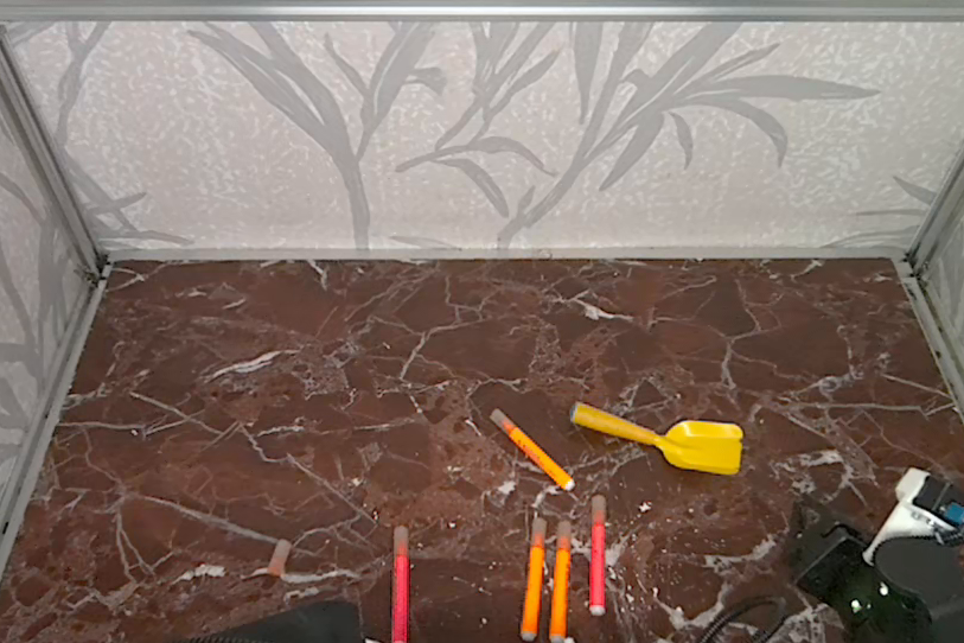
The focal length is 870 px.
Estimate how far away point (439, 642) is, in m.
0.893
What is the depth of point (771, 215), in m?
1.247
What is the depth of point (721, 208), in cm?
123.0
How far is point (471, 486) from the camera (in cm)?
100.5
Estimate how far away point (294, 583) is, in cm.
92.7
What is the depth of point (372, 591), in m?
0.924
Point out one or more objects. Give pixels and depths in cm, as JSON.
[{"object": "yellow toy scoop", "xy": [698, 445], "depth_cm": 103.5}]
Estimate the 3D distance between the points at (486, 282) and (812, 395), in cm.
44.8
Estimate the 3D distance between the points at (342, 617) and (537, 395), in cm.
63.6
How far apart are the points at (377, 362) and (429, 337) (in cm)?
7.7
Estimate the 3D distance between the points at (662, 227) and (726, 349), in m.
0.216
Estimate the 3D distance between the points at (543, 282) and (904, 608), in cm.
68.0
